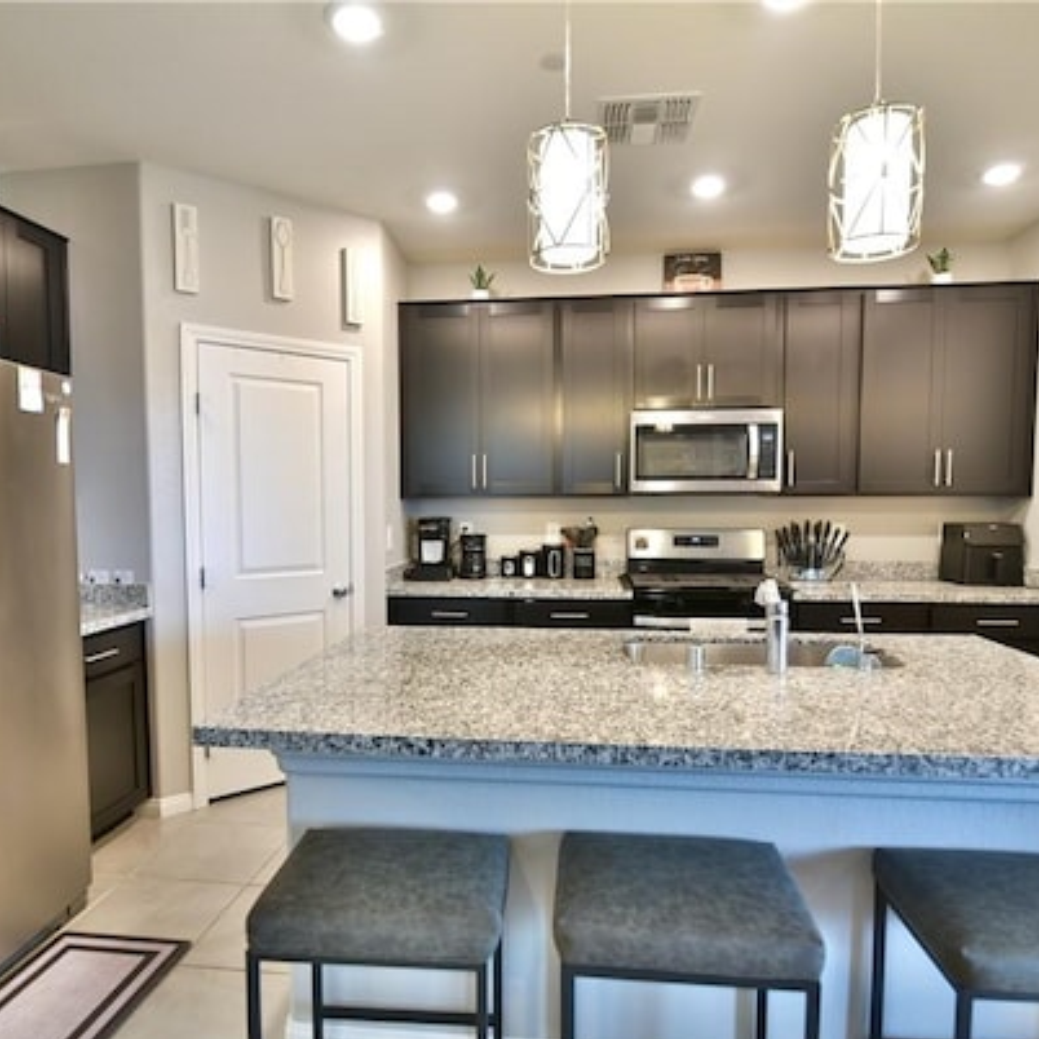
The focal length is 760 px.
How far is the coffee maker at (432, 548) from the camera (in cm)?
419.9
